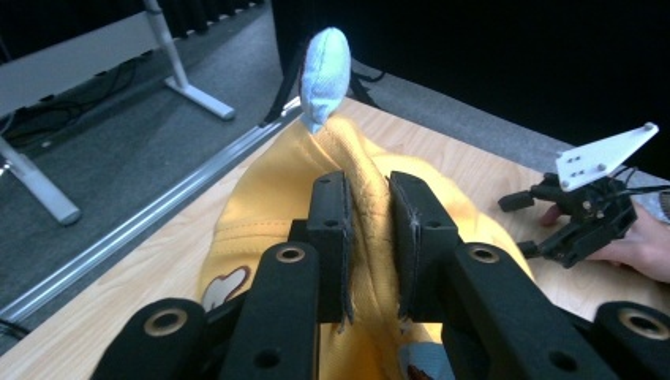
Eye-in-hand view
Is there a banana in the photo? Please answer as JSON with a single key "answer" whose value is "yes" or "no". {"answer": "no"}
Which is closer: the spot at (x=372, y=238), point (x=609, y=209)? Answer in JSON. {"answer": "spot at (x=372, y=238)"}
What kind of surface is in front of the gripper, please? It is a light wood-grain tabletop.
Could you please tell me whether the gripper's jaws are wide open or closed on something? The gripper is closed on a fold of yellow fabric.
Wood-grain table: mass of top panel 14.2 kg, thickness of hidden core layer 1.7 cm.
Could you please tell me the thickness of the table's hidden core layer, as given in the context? 1.7 cm
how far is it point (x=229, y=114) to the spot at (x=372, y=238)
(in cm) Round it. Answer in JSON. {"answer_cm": 162}
